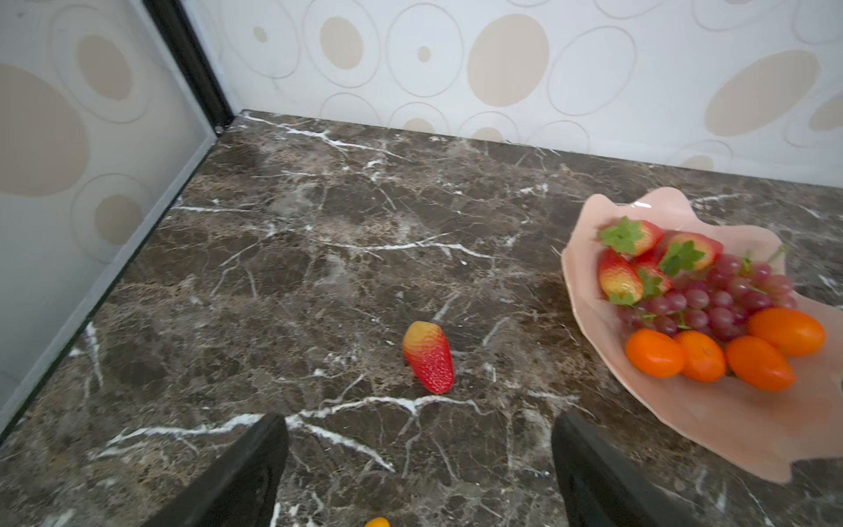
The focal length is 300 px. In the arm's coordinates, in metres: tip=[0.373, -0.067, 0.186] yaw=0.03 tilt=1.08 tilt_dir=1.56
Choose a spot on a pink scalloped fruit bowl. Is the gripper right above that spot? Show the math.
Pink scalloped fruit bowl: at (730, 420)
Where the gripper would land: (398, 464)
Error right in the picture ≈ 0.271 m
Error up in the picture ≈ 0.024 m
Picture right, in the arm's axes = (cos(yaw), sin(yaw)) = (cos(0.03), sin(0.03)) = (1.000, 0.030)
Picture up, in the arm's axes = (-sin(yaw), cos(yaw)) = (-0.030, 1.000)
Move = error right · picture right + error up · picture up = 0.271 · (1.000, 0.030) + 0.024 · (-0.030, 1.000) = (0.270, 0.032) m
Target = tip + move = (0.373, -0.067) + (0.270, 0.032) = (0.643, -0.035) m
Length of the move = √(0.270² + 0.032²) = 0.272 m
Lined up (within 0.02 m)? 0.272 ≥ 0.02, so no
